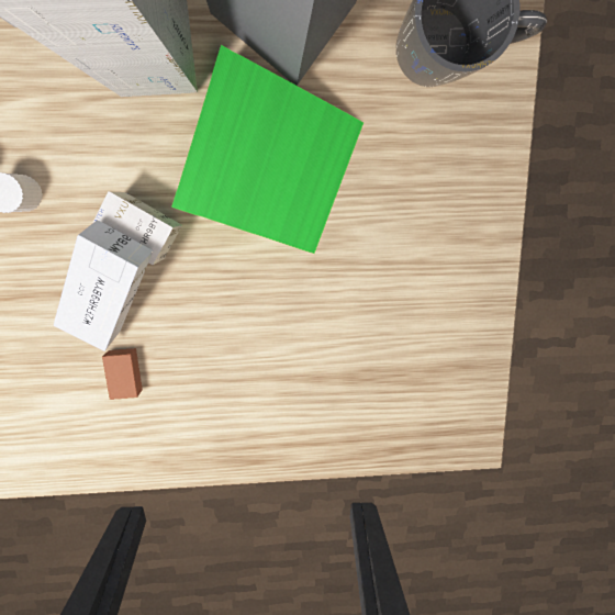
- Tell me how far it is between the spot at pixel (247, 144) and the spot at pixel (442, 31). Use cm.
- approximately 18.0 cm
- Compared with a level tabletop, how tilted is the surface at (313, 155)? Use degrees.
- approximately 22°
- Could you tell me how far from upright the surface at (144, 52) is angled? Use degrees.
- approximately 0°
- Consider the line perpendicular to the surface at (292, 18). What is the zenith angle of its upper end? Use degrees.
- approximately 90°
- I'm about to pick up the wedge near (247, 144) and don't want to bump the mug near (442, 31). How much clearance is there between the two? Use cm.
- approximately 4.8 cm
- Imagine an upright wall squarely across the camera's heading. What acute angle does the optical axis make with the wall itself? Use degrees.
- approximately 14°
